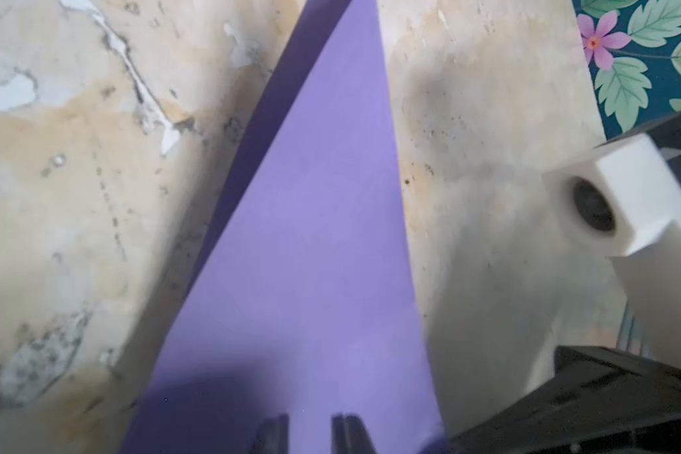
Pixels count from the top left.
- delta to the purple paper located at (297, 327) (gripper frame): 1 cm to the left / 1 cm up / 2 cm forward.
